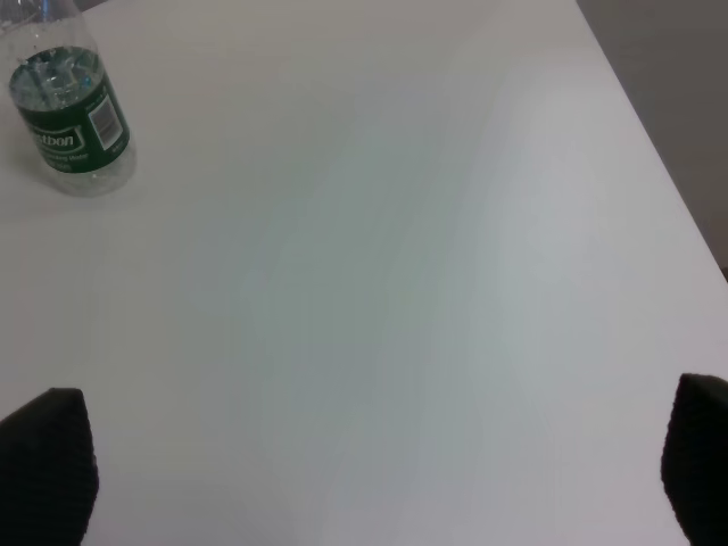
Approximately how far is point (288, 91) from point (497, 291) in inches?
9.14

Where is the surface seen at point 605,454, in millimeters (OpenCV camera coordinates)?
(124, 90, 350)

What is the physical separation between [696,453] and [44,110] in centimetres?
39.7

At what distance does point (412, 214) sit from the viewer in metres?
0.447

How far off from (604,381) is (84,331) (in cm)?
29.2

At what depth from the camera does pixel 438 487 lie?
1.116 feet

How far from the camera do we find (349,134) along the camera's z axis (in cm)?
49.3

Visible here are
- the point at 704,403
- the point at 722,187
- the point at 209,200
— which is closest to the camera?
the point at 704,403

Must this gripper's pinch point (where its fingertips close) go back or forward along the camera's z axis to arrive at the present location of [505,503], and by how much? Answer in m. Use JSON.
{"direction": "forward", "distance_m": 0.216}

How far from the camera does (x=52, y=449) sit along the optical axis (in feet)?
0.343

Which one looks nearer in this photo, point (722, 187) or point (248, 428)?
point (248, 428)

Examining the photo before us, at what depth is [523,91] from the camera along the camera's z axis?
1.703ft

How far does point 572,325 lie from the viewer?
15.56 inches

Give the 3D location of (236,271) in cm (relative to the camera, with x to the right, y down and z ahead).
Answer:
(-7.7, -0.4, 42.1)

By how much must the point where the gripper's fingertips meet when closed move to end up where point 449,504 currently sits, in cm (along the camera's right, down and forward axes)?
(3.8, 8.0, 21.5)

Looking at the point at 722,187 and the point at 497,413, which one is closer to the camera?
the point at 497,413

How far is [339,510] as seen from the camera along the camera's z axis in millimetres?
334

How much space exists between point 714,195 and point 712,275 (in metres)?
0.609

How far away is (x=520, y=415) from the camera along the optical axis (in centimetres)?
36.2

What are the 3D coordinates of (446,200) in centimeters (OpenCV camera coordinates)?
(5.7, -5.1, 45.5)

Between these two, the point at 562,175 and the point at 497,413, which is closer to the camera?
the point at 497,413

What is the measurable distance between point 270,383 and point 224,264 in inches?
3.52

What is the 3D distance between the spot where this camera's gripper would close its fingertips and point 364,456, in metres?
0.238

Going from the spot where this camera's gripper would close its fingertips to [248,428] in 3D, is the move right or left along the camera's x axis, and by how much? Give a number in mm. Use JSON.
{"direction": "left", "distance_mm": 64}

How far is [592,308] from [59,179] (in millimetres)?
343

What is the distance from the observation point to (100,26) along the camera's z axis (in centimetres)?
57.3

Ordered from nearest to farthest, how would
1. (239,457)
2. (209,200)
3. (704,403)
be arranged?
(704,403), (239,457), (209,200)
